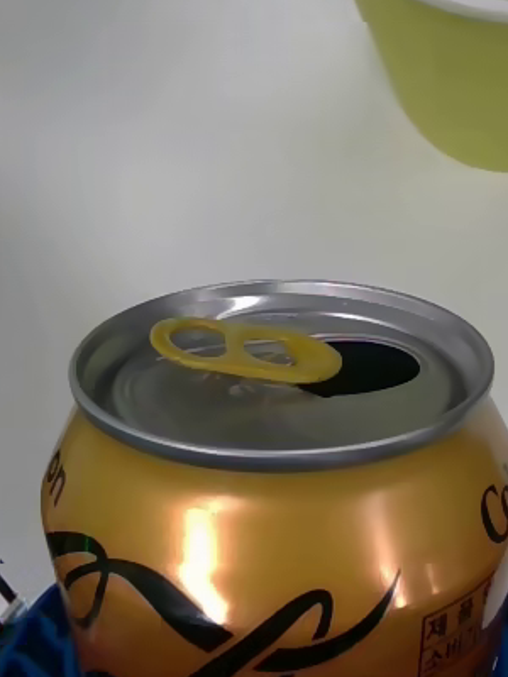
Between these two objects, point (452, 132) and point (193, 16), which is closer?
point (452, 132)

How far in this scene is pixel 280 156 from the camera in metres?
0.453

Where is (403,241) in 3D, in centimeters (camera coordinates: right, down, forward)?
(9.6, -6.2, 42.3)

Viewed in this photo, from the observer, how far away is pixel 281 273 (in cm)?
44.5

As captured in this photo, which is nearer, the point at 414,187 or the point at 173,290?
the point at 414,187

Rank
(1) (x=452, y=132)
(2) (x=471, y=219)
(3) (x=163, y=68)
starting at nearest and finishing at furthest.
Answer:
(1) (x=452, y=132) < (2) (x=471, y=219) < (3) (x=163, y=68)

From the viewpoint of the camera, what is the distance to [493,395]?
1.316 ft

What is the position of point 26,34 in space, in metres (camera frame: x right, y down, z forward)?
(-0.175, -0.234, 0.524)

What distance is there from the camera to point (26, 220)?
50.6 cm

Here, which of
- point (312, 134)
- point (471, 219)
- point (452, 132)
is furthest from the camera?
point (312, 134)

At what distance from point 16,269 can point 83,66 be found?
0.525 feet

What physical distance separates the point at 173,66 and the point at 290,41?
8.7 centimetres

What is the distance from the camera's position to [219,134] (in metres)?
0.468

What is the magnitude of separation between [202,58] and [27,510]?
1.128 feet

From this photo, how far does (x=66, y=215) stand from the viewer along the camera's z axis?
0.497 m

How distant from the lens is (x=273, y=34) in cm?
46.3

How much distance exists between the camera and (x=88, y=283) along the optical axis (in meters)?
0.486

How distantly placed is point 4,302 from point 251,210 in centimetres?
19.8

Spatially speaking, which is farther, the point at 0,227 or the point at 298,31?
the point at 0,227

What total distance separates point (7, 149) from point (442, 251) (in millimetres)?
334

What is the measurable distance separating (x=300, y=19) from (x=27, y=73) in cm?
21.4

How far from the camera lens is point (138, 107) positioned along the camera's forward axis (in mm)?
489

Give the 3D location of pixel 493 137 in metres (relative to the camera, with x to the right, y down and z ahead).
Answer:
(0.123, -0.103, 0.338)
